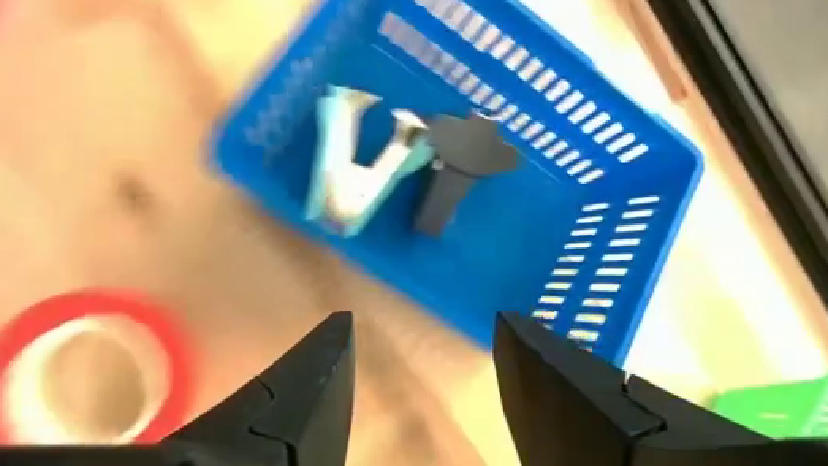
**Question:** If the green basket at x=827, y=406 were pushed directly away from the centre of the photo, which way would it move in the image, left or right?
**Answer:** right

**Question:** In the camera view, which side of the red tape roll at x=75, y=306, right or left, faces toward the gripper?
**Answer:** right

**Question:** During a left-to-right gripper sweep in the camera's view, is the red tape roll reached before or after the gripper's present spot?
**Answer:** before

**Question:** Suppose the blue basket at x=553, y=244 and a cup placed at the exact middle of the image trade positions. Which way does the blue basket at x=553, y=244 travel, right or left?
**Answer:** left

